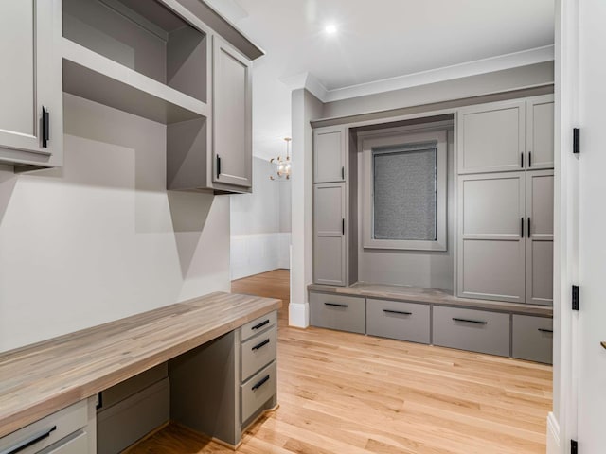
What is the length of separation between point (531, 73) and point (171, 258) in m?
3.74

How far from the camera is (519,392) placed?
7.95ft

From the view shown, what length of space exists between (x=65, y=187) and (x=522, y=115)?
11.5 ft

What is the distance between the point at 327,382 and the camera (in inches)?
103

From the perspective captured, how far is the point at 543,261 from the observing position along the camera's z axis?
2904 mm

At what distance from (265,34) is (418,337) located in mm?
3271

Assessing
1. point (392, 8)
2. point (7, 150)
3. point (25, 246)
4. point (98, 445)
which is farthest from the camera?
point (392, 8)

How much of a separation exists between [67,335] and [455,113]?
3.53 metres

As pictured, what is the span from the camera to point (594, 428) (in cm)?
129

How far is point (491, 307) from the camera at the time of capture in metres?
3.06

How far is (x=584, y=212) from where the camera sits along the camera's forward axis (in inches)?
53.1

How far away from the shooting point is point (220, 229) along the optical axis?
100 inches

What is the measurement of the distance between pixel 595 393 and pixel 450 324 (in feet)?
6.59

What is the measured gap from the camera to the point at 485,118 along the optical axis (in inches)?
123

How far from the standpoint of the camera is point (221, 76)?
2.09 metres

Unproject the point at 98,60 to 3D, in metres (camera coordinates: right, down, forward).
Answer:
(-0.88, -0.72, 1.42)

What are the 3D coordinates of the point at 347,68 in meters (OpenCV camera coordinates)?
(0.49, -1.72, 3.57)

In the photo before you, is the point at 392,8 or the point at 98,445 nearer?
the point at 98,445

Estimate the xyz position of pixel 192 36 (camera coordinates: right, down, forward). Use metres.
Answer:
(-0.67, -1.17, 2.01)

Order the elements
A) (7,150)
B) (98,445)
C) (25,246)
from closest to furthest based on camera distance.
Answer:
(7,150) < (25,246) < (98,445)

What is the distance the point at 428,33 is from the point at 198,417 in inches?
137

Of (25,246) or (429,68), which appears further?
(429,68)

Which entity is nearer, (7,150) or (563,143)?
(7,150)
